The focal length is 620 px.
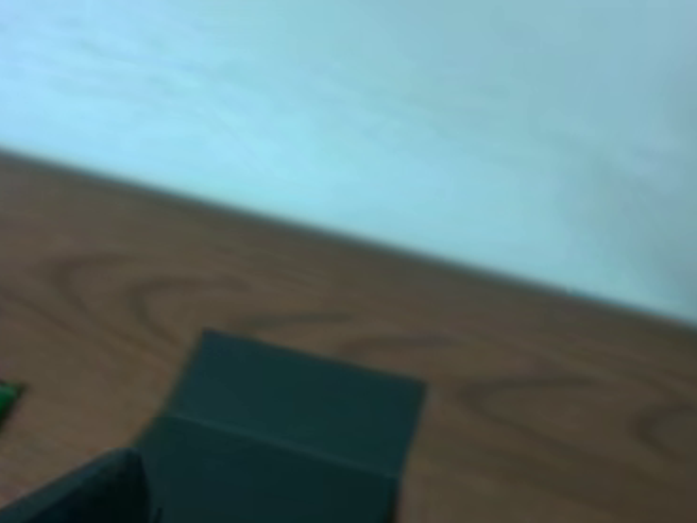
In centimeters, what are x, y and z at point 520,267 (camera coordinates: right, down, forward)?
(15.1, 0.5, 52.2)

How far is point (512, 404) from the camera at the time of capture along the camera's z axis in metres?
0.460

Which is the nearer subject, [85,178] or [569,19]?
[569,19]

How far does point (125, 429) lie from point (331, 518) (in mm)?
185

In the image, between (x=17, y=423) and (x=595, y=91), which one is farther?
(x=17, y=423)

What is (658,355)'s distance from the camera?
45.9cm

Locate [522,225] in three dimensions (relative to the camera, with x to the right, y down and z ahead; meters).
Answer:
(0.142, -0.029, 0.484)

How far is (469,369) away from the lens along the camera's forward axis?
48.3 centimetres

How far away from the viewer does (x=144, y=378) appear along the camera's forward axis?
0.533m

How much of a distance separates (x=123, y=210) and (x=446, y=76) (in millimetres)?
376

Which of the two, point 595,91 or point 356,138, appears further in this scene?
point 356,138

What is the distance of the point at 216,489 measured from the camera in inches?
18.38

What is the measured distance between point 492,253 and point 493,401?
131 millimetres

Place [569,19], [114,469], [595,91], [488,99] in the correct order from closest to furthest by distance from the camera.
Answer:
1. [114,469]
2. [569,19]
3. [595,91]
4. [488,99]

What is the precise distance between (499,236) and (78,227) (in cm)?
41.0

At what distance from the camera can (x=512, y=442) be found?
1.457 feet

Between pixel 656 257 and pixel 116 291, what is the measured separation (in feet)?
1.536

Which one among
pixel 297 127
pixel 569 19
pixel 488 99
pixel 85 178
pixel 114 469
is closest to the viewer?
pixel 114 469

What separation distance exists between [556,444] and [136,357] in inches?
13.85

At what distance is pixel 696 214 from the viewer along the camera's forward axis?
40.0 cm

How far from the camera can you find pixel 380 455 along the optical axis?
18.05 inches

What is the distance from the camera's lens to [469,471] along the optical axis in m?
0.439

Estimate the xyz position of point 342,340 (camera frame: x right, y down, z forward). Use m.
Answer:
(-0.003, 0.066, 0.519)
